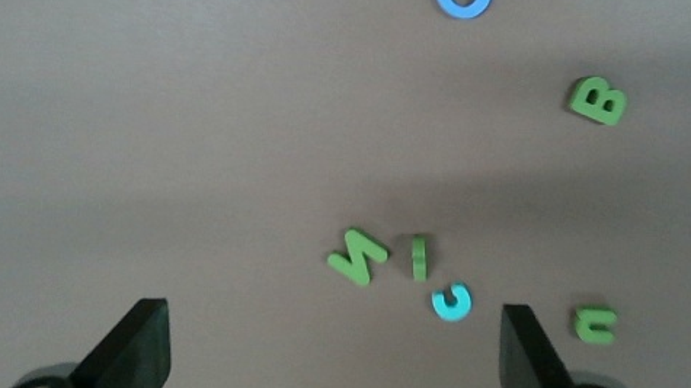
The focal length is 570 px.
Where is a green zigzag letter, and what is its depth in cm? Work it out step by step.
Position in the image: (361, 246)
Opposite edges: (345, 275), (371, 238)
Size in pixels = √((371 - 345)² + (275 - 238)²) = 45 px
Real size ≈ 3.1 cm
Distance = focal length · real size / size in pixels = 570 · 3.1 / 45 = 39.3 cm
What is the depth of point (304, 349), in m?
0.391
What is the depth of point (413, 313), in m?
0.384
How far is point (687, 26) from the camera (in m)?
0.351
